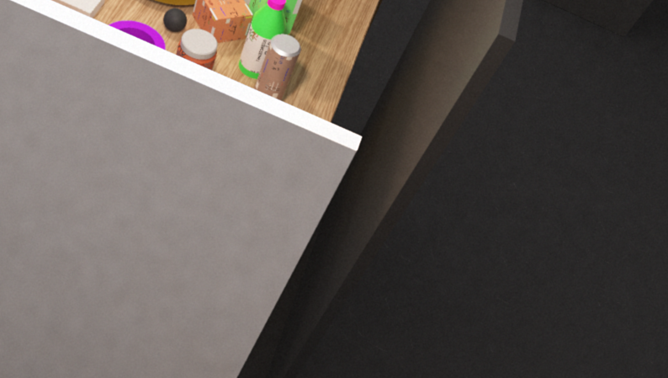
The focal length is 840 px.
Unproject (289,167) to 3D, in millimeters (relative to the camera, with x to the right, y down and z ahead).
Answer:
(-45, -21, 852)

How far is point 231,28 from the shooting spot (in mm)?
1547

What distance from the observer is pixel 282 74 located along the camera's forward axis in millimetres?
1439

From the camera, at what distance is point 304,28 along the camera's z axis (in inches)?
65.53

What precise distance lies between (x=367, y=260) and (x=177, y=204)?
1.274 feet

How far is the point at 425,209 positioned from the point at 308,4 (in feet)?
2.856

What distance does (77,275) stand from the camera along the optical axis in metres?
1.109

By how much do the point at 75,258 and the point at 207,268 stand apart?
0.190 metres

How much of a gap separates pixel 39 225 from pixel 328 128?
0.440 metres

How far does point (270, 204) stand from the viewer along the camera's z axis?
90.1 centimetres

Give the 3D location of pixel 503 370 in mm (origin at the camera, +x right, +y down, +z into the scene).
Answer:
(432, 461, 2154)

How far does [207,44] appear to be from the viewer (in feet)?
4.631

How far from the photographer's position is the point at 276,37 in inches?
55.91

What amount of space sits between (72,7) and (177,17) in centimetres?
18.2

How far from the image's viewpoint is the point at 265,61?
1.439 m

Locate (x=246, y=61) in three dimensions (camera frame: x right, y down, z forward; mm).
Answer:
(-158, -228, 1515)

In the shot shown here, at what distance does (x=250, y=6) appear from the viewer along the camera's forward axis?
1576 millimetres
